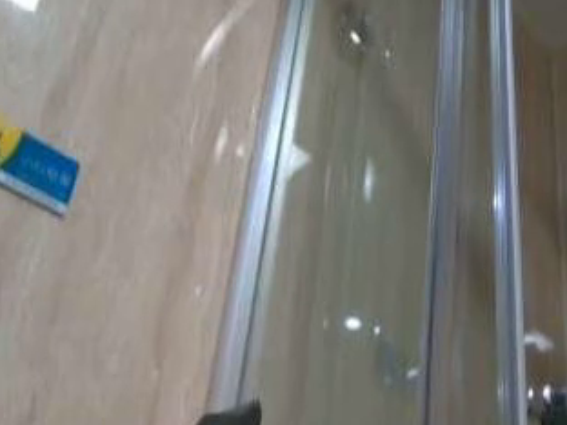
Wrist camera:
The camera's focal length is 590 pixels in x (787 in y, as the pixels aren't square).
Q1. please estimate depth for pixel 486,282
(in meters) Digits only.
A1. 0.518

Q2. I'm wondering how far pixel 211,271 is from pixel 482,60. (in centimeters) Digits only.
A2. 45.9

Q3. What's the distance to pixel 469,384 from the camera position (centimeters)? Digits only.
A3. 49.0

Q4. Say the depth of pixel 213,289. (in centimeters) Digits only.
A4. 88.7

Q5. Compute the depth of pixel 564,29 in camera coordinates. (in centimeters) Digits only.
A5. 149.1

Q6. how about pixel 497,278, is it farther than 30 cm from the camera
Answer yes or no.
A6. Yes.

